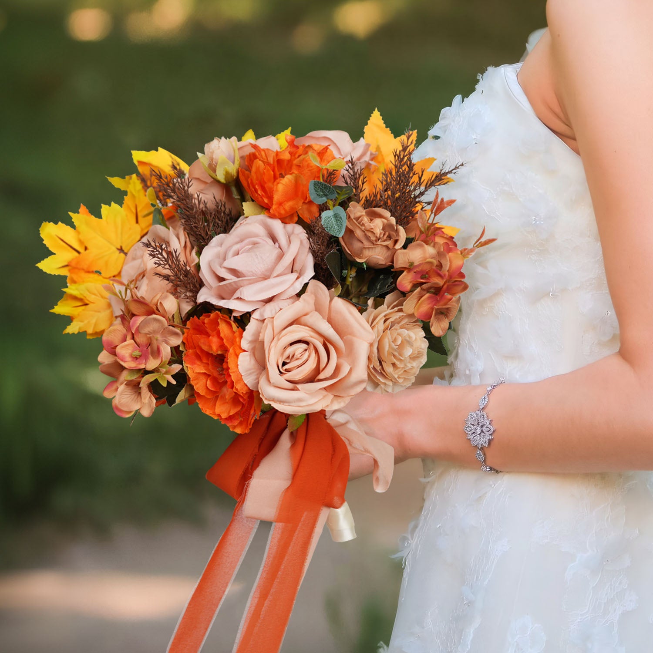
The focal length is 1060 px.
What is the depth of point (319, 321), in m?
0.690
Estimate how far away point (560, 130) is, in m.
0.769
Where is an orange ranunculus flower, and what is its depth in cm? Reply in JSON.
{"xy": [219, 371], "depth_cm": 71.0}
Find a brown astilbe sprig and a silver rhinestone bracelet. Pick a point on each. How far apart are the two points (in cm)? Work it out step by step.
Brown astilbe sprig: at (399, 185), depth ~ 71.6 cm
Silver rhinestone bracelet: at (481, 428), depth ~ 75.9 cm
Gap across the image ~ 18.0 cm
Depth gap = 75.9 - 71.6 = 4.3 cm
Distance = sqrt(gap across the image**2 + depth gap**2) = sqrt(18.0**2 + 4.3**2) = 18.5 cm
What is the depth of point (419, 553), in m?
0.844
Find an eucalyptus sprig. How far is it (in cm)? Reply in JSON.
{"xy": [330, 196], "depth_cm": 70.2}
